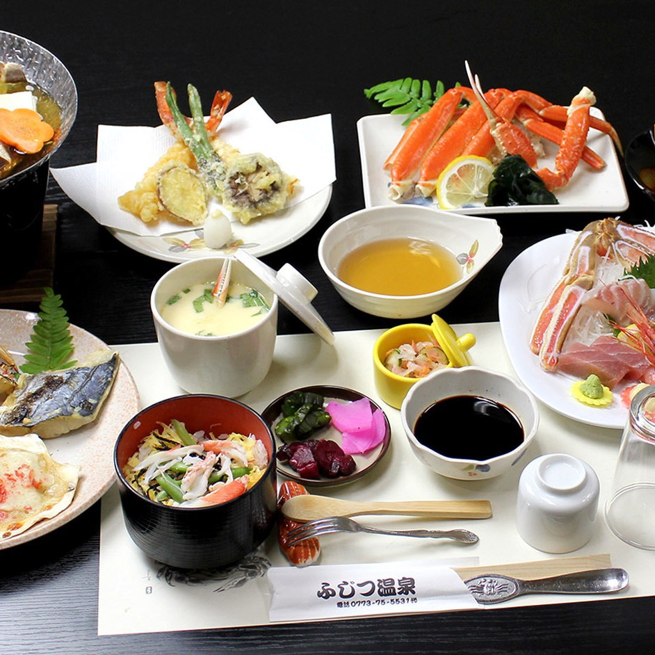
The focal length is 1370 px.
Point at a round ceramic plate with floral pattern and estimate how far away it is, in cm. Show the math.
Location: (243, 236)
Edge pixels: (118, 240), (320, 217)
Apparent span = √((320 - 118)² + (240 - 217)²) = 203 px
Actual span ≈ 17.4 cm
Distance = focal length × actual span / apparent span = 1370 × 17.4 / 203 = 117.4 cm
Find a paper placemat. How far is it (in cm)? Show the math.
Location: (377, 485)
Edge pixels: (102, 539), (615, 456)
Apparent span = √((615 - 102)² + (539 - 456)²) = 520 px
Actual span ≈ 36.3 cm
Distance = focal length × actual span / apparent span = 1370 × 36.3 / 520 = 95.6 cm
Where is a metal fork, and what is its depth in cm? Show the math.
Location: (357, 527)
Edge pixels: (292, 530), (477, 535)
Apparent span = √((477 - 292)² + (535 - 530)²) = 185 px
Actual span ≈ 12.6 cm
Distance = focal length × actual span / apparent span = 1370 × 12.6 / 185 = 93.3 cm
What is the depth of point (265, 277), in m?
1.02
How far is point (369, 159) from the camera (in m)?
1.24
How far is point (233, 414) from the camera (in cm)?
95.8
